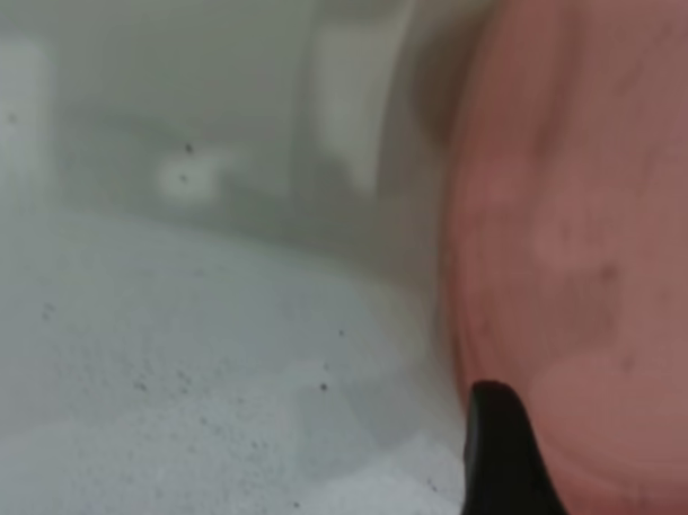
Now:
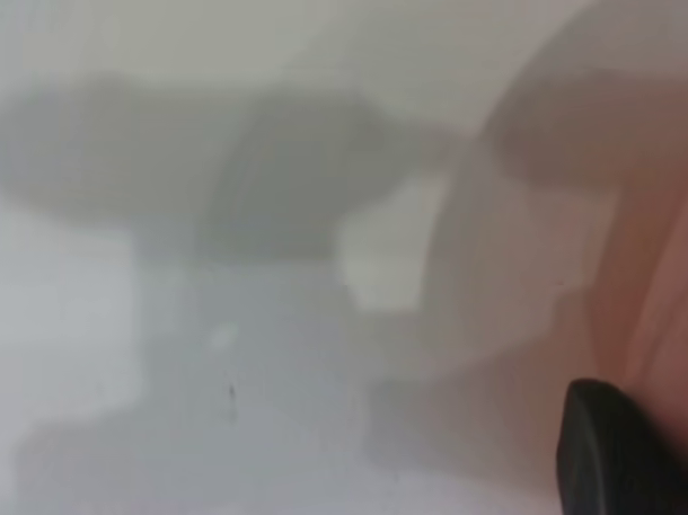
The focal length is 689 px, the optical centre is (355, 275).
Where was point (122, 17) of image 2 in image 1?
out of view
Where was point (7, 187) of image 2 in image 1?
out of view
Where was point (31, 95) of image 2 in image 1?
out of view
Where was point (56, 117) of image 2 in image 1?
out of view
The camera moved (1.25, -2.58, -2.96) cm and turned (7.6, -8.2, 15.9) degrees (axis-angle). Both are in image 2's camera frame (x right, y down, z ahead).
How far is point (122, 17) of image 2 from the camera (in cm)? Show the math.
Same point in image 1: out of view, so can't triangulate
Depth by eye ≈ 15.2 cm
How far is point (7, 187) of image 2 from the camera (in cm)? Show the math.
Same point in image 1: out of view, so can't triangulate
Depth by eye ≈ 15.0 cm
